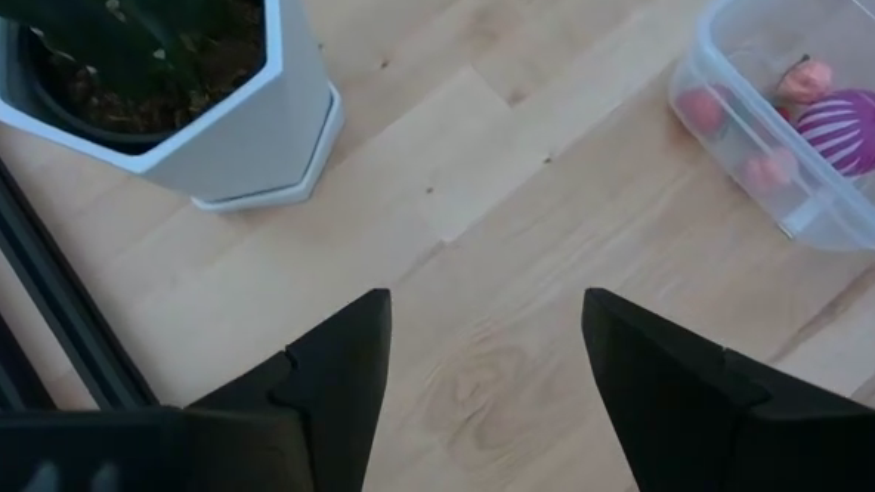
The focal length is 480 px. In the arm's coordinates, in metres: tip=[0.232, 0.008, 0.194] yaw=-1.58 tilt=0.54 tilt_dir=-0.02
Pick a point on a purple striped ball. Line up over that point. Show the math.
Purple striped ball: at (849, 124)
Where the gripper would land: (462, 320)
Offset right in the picture: about 0.233 m
Offset up in the picture: about 0.115 m
Picture right, in the arm's axes = (cos(yaw), sin(yaw)) = (cos(-1.58), sin(-1.58)) = (-0.009, -1.000)
Picture up, in the arm's axes = (-sin(yaw), cos(yaw)) = (1.000, -0.009)
Move = offset right * picture right + offset up * picture up = 0.233 * (-0.009, -1.000) + 0.115 * (1.000, -0.009) = (0.113, -0.234) m
Target = tip + move = (0.232, 0.008) + (0.113, -0.234) = (0.345, -0.226) m
Length of the move = sqrt(0.113^2 + (-0.234)^2) = 0.260 m
Lined up before moving (within 0.02 m)? 0.260 >= 0.02, so no
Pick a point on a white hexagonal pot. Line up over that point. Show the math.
White hexagonal pot: at (241, 160)
Where the gripper would land: (462, 320)
Offset right in the picture: about -0.118 m
Offset up in the picture: about 0.081 m
Picture right, in the arm's axes = (cos(yaw), sin(yaw)) = (cos(-1.58), sin(-1.58)) = (-0.009, -1.000)
Picture up, in the arm's axes = (-sin(yaw), cos(yaw)) = (1.000, -0.009)
Move = offset right * picture right + offset up * picture up = -0.118 * (-0.009, -1.000) + 0.081 * (1.000, -0.009) = (0.082, 0.117) m
Target = tip + move = (0.232, 0.008) + (0.082, 0.117) = (0.314, 0.125) m
Length of the move = sqrt(0.082^2 + 0.117^2) = 0.143 m
Lined up before moving (within 0.02 m)? 0.143 >= 0.02, so no
